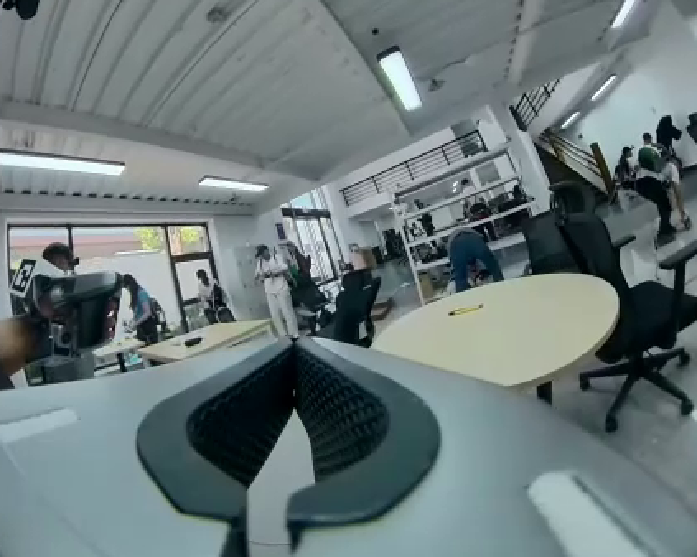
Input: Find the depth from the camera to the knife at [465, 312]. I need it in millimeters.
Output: About 1201 mm.
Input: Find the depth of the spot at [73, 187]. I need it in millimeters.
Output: About 1865 mm.
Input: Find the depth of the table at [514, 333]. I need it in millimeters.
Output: About 831 mm.
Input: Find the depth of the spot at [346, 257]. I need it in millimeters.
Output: About 6417 mm.
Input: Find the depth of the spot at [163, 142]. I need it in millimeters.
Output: About 1808 mm.
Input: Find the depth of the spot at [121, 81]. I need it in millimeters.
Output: About 982 mm.
